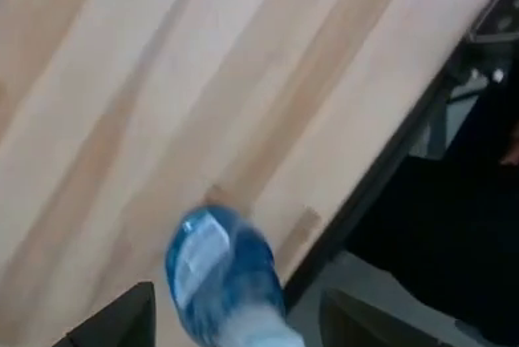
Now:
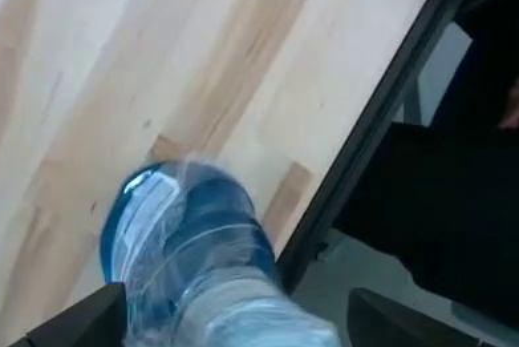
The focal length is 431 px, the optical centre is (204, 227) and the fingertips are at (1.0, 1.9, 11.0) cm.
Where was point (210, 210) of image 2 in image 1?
[248, 261]
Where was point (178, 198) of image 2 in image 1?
[229, 247]
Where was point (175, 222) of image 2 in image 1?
[228, 270]
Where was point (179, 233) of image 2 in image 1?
[230, 279]
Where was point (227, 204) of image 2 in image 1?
[257, 257]
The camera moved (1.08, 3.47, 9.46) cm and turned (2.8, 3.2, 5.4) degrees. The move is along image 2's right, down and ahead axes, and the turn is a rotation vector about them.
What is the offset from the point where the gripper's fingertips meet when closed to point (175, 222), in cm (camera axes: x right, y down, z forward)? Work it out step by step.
Same point in image 1: (228, 270)
Lens distortion: small
Without the rotation = (228, 270) rotated by (-2.8, -3.2, -5.4) degrees = (209, 290)
Disparity in y = 290 - 222 = 68 px
Pixels from centre = 290 - 227 = 63 px
Depth = (focal length * move down - pixels from centre * move ahead) / disparity = (431 * 3.47 - 63 * 9.46) / 68 = (1495.57 - 595.98) / 68 = 899.59 / 68 = 13.2 cm
Right of the camera = (x - centre x) * depth / focal length = (175 - 204) * 13.2 / 431 = -0.9 cm
Down from the camera = (y - centre y) * depth / focal length = (222 - 227) * 13.2 / 431 = -0.2 cm
From the fingertips = (right, down, depth) - fingertips = (-0.9, -0.2, 13.2) - (1.0, 1.9, 11.0) = (-1.9, -2.1, 2.2) cm
Is that point where the fingertips would close? no
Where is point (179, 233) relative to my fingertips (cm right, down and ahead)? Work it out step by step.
Same point in image 1: (230, 279)
Lens distortion: small
Without the rotation = (230, 279) rotated by (-2.8, -3.2, -5.4) degrees = (212, 299)
Disparity in y = 299 - 233 = 66 px
Pixels from centre = 299 - 227 = 72 px
Depth = (focal length * move down - pixels from centre * move ahead) / disparity = (431 * 3.47 - 72 * 9.46) / 66 = (1495.57 - 681.12) / 66 = 814.45 / 66 = 12.3 cm
Right of the camera = (x - centre x) * depth / focal length = (179 - 204) * 12.3 / 431 = -0.7 cm
Down from the camera = (y - centre y) * depth / focal length = (233 - 227) * 12.3 / 431 = 0.2 cm
From the fingertips = (right, down, depth) - fingertips = (-0.7, 0.2, 12.3) - (1.0, 1.9, 11.0) = (-1.7, -1.7, 1.3) cm
Is that point where the fingertips would close? no
